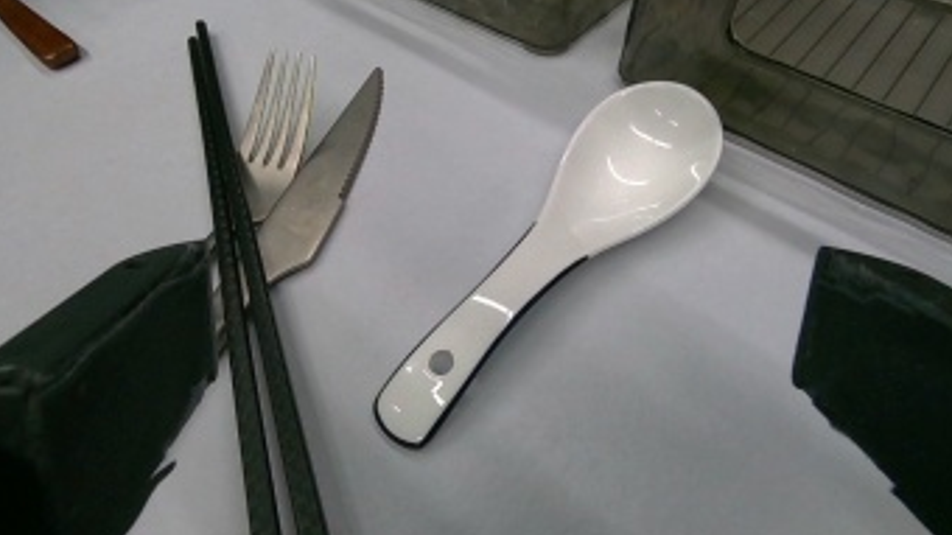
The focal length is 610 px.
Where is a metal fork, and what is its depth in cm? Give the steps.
Pixel: (275, 119)
Edges: (247, 128), (304, 145)
Size in the image = √((304 − 247)² + (145 − 128)²) = 59 px
Physical size ≈ 2.1 cm
Distance = focal length × physical size ÷ size in the image = 610 × 2.1 ÷ 59 = 21.7 cm
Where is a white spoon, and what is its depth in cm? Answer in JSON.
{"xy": [575, 228], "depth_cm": 17.0}
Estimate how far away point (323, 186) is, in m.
0.198
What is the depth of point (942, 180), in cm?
16.8
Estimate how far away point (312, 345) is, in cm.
16.2
